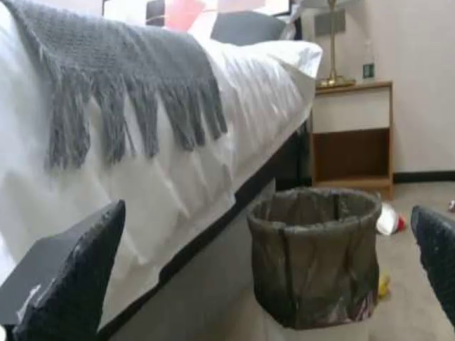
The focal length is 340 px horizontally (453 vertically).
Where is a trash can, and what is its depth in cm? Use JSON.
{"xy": [312, 255], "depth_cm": 54.8}
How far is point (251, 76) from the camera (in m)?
0.95
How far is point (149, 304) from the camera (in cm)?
66.5
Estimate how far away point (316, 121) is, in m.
1.67
